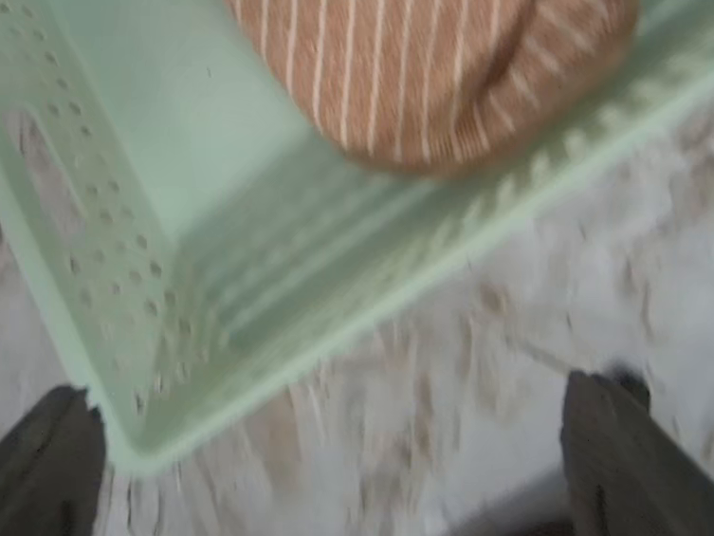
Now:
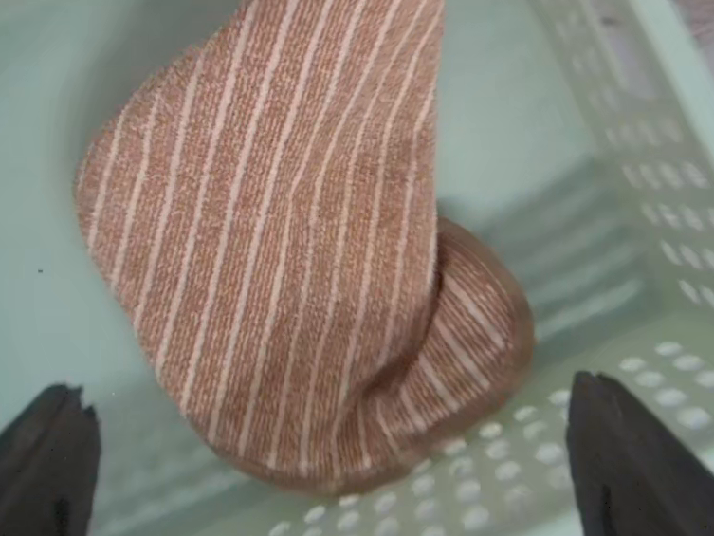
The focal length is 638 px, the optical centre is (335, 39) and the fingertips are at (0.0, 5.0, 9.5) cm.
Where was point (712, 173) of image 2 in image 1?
out of view
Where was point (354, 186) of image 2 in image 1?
out of view
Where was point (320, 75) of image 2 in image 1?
out of view
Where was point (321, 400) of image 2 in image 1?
[436, 94]
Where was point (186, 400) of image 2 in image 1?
[318, 120]
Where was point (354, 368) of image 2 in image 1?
[464, 64]
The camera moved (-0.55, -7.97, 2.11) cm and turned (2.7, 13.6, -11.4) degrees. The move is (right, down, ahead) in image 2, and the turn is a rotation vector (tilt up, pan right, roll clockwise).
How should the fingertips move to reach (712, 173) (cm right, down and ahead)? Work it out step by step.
Same point in image 1: out of view, so can't triangulate
Depth ≈ 19.1 cm
Right of the camera ≈ 11.3 cm
Down from the camera ≈ 3.7 cm
Offset = (right, down, depth) − fingertips = (11.3, 3.7, 19.1) − (0.0, 5.0, 9.5) = (11.3, -1.3, 9.6) cm
Between the fingers? no
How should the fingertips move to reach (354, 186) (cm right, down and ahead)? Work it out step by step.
Same point in image 1: out of view, so can't triangulate
Depth ≈ 24.3 cm
Right of the camera ≈ 0.7 cm
Down from the camera ≈ 5.2 cm
Offset = (right, down, depth) − fingertips = (0.7, 5.2, 24.3) − (0.0, 5.0, 9.5) = (0.7, 0.2, 14.8) cm
Between the fingers? no
